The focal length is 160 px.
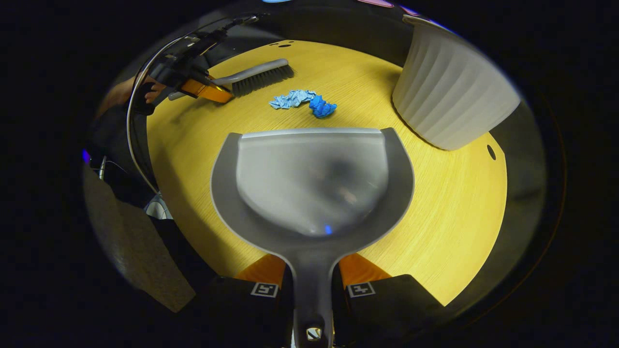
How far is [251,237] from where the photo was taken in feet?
0.402

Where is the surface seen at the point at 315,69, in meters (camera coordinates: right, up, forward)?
(0.011, 0.303, 0.292)

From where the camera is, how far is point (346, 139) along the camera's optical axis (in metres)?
0.179

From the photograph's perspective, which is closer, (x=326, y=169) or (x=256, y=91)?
(x=326, y=169)

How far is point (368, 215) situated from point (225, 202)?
152 mm

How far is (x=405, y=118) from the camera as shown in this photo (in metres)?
0.225

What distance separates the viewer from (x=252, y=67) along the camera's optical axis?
9.14 inches

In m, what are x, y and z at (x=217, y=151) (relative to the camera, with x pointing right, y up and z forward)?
(-0.160, 0.052, 0.230)

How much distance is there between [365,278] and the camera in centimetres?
7.8

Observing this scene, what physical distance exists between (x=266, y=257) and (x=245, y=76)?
353 mm

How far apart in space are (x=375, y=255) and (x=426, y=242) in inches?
3.55

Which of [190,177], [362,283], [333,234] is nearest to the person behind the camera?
[362,283]

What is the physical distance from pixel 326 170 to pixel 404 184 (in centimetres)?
8.9

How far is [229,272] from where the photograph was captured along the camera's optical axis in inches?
6.43

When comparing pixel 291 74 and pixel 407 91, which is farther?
pixel 291 74

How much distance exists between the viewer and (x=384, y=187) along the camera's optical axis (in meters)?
0.164

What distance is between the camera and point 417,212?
0.611ft

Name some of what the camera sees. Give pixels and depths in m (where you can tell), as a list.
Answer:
- broom [256, 76]: 0.255 m
- white ribbed bin [452, 92]
- dustpan [313, 179]: 0.174 m
- trash [323, 108]: 0.228 m
